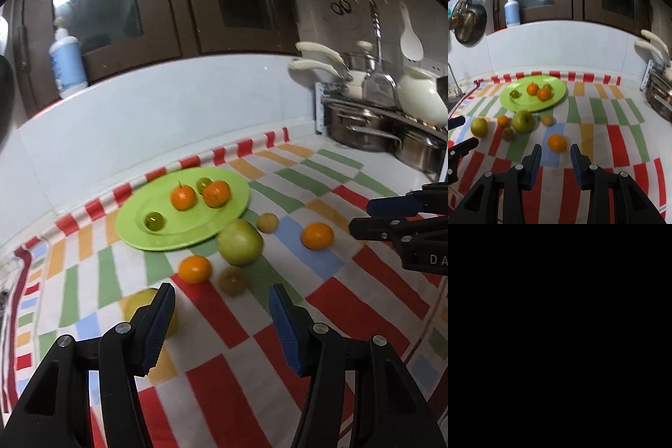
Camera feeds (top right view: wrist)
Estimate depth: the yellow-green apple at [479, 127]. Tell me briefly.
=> Roughly 18.8 cm from the viewpoint.
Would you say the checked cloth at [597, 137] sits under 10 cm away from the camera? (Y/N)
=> N.
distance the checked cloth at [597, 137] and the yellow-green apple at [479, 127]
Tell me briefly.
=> The distance is about 26.9 cm.
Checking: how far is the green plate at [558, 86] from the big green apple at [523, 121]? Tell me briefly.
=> About 19.5 cm, straight-line.
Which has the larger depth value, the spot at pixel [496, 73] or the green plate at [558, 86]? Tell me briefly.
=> Probably the spot at pixel [496, 73].
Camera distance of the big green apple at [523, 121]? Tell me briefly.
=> Approximately 20.2 cm.
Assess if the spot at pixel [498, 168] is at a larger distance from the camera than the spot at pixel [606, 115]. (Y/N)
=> N.
